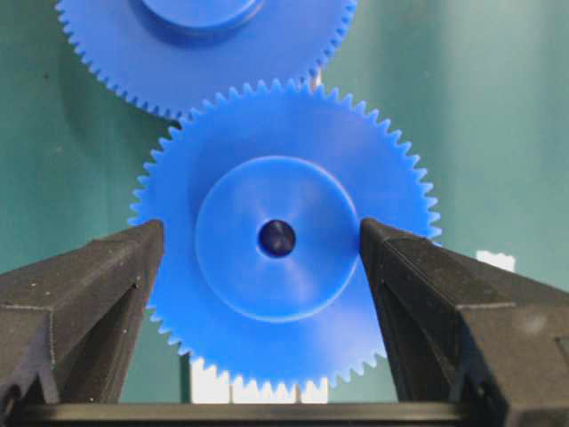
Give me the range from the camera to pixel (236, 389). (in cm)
Maybe 23.6 centimetres.
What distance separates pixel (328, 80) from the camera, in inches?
Estimated at 10.0 inches.
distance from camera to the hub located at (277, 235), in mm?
I'd say 166 millimetres.
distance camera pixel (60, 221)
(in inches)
Approximately 10.2 inches.
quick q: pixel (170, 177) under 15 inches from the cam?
Yes
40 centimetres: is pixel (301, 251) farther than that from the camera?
No
